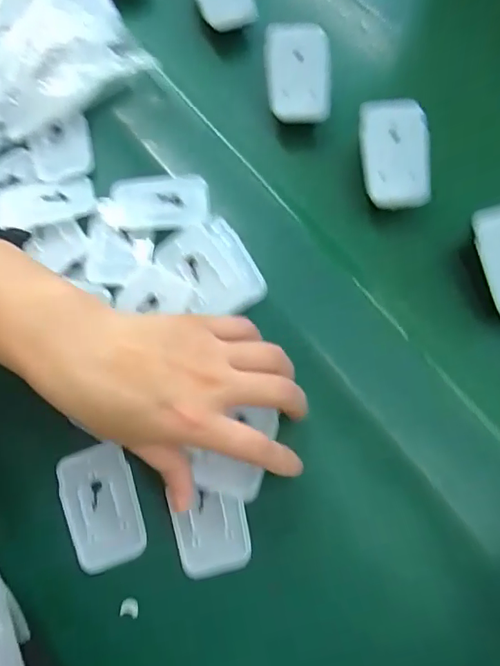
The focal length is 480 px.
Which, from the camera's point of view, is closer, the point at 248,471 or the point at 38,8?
the point at 248,471

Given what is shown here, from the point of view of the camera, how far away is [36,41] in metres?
0.355

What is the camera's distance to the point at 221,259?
1.096ft

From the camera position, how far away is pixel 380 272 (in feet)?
1.188

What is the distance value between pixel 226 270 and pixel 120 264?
0.249 feet

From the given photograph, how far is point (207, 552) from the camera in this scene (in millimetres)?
289

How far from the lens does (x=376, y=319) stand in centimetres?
35.3

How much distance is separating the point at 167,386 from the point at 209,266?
0.121 metres

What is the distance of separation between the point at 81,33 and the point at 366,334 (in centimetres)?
31.0

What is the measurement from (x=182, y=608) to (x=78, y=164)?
1.068 ft

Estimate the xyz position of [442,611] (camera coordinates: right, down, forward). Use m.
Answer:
(0.120, 0.174, 0.300)

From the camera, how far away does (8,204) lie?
1.152ft

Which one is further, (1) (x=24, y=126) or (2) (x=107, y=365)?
(1) (x=24, y=126)

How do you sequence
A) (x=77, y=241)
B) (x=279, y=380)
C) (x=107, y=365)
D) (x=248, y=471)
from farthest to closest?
(x=77, y=241)
(x=248, y=471)
(x=279, y=380)
(x=107, y=365)

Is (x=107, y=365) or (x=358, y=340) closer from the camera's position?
(x=107, y=365)

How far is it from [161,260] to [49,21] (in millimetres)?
205

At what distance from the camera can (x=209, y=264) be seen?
33.3 cm

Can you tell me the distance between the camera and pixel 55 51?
355 mm

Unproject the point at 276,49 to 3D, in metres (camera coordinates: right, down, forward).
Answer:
(0.019, -0.206, 0.349)

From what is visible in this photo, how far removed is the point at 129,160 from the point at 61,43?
0.095 meters

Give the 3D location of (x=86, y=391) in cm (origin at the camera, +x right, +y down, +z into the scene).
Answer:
(-7.8, 2.8, 23.0)

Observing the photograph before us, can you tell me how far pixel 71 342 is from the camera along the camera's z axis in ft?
0.737

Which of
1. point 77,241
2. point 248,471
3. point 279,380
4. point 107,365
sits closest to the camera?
point 107,365
